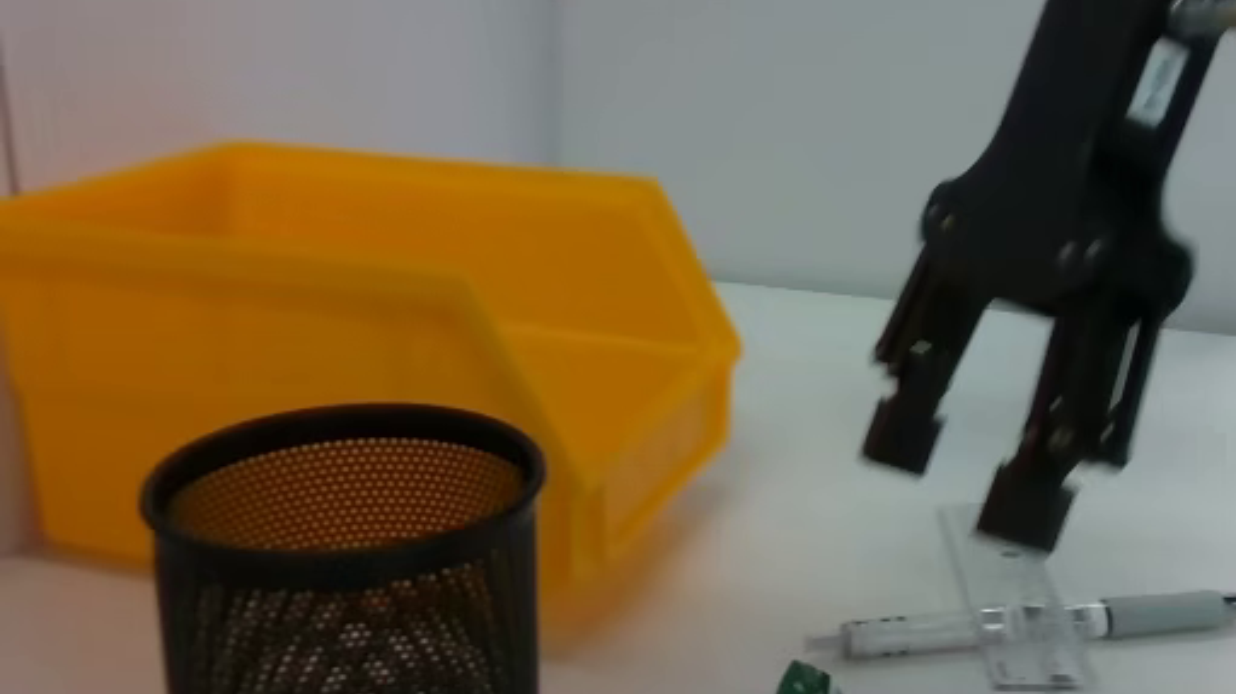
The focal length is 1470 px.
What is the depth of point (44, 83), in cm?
49.3
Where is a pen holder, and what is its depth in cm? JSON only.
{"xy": [351, 651], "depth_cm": 28.8}
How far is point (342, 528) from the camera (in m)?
0.358
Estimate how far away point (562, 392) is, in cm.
55.2
